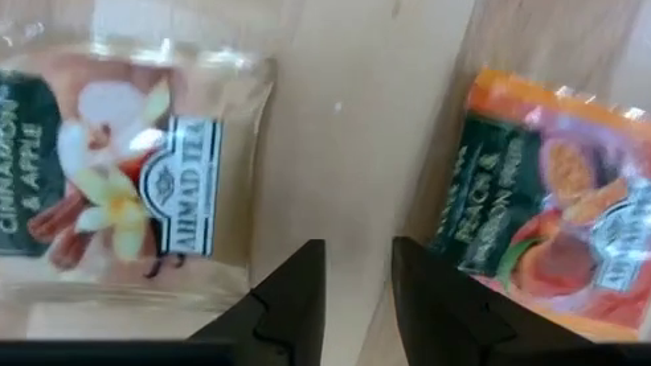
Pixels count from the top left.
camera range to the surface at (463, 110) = 11.4cm
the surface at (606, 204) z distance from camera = 12.3cm
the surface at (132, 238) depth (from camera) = 10.3cm
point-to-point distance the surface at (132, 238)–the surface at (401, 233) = 6.9cm
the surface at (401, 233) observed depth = 11.7cm
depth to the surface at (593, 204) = 12.2cm
